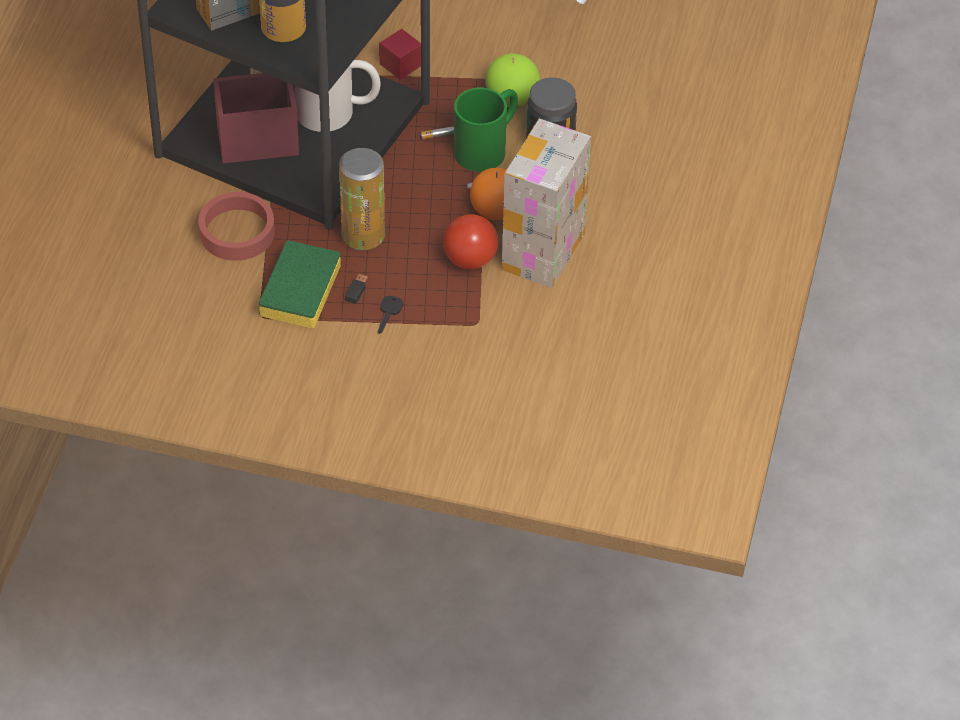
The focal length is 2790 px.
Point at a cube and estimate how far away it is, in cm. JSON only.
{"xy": [400, 54], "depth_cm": 358.1}
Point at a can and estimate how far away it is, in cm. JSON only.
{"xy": [362, 199], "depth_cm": 334.5}
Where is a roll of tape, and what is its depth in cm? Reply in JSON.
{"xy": [240, 247], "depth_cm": 339.0}
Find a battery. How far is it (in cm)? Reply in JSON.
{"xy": [437, 133], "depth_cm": 353.6}
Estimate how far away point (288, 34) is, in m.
3.291
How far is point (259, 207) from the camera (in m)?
3.441
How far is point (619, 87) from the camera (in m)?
3.606
